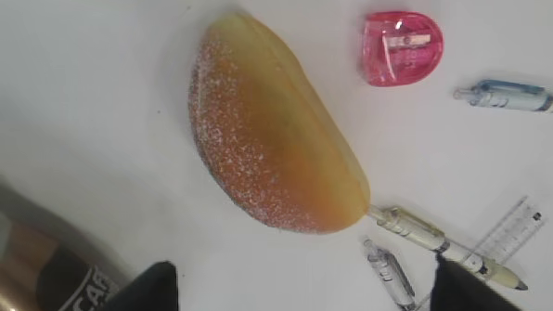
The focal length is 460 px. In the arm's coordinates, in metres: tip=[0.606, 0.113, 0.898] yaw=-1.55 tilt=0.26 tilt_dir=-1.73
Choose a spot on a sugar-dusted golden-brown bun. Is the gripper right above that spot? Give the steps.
Sugar-dusted golden-brown bun: pixel (273, 148)
Where the gripper would land: (258, 180)
Error right in the picture ≈ 0.006 m
Error up in the picture ≈ 0.013 m
Picture right, in the arm's axes = (cos(yaw), sin(yaw)) = (cos(-1.55), sin(-1.55)) = (0.021, -1.000)
Picture up, in the arm's axes = (-sin(yaw), cos(yaw)) = (1.000, 0.021)
Move = error right * picture right + error up * picture up = 0.006 * (0.021, -1.000) + 0.013 * (1.000, 0.021) = (0.013, -0.006) m
Goal = tip + move = (0.606, 0.113) + (0.013, -0.006) = (0.619, 0.107) m
Distance to move = sqrt(0.013^2 + (-0.006)^2) = 0.014 m
Lined up (within 0.02 m)? 0.014 < 0.02, so yes
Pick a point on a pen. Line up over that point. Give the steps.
Pen: pixel (492, 92)
Where the gripper would land: (258, 180)
Error right in the picture ≈ 0.143 m
Error up in the picture ≈ 0.016 m
Picture right, in the arm's axes = (cos(yaw), sin(yaw)) = (cos(-1.55), sin(-1.55)) = (0.021, -1.000)
Picture up, in the arm's axes = (-sin(yaw), cos(yaw)) = (1.000, 0.021)
Move = error right * picture right + error up * picture up = 0.143 * (0.021, -1.000) + 0.016 * (1.000, 0.021) = (0.019, -0.143) m
Goal = tip + move = (0.606, 0.113) + (0.019, -0.143) = (0.625, -0.030) m
Distance to move = sqrt(0.019^2 + (-0.143)^2) = 0.144 m
Lined up before the move (within 0.02 m)? 0.144 >= 0.02, so no
